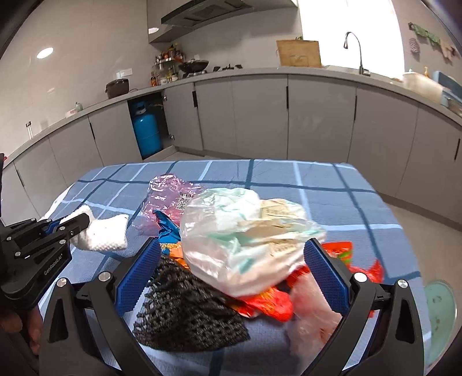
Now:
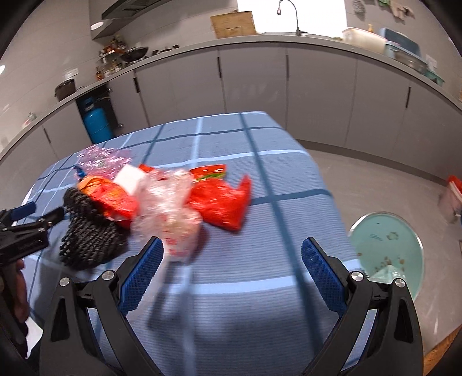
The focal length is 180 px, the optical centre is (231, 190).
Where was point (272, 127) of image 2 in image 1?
[369, 191]
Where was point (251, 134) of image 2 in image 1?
[355, 199]
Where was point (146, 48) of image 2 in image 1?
[206, 62]
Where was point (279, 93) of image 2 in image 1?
[344, 134]
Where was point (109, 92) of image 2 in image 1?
[164, 101]
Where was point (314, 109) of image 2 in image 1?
[374, 155]
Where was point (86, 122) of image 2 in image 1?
[135, 125]
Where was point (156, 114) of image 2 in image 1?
[212, 132]
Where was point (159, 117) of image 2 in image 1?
[215, 136]
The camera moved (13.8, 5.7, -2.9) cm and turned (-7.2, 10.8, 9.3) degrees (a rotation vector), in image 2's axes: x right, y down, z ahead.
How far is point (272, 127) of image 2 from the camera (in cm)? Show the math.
Match in image 1: (369, 191)
Lens distortion: too large to triangulate
Estimated depth ≈ 36.9 cm
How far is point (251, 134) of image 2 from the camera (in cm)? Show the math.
Match in image 1: (355, 199)
Lens distortion: too large to triangulate
Estimated depth ≈ 34.9 cm
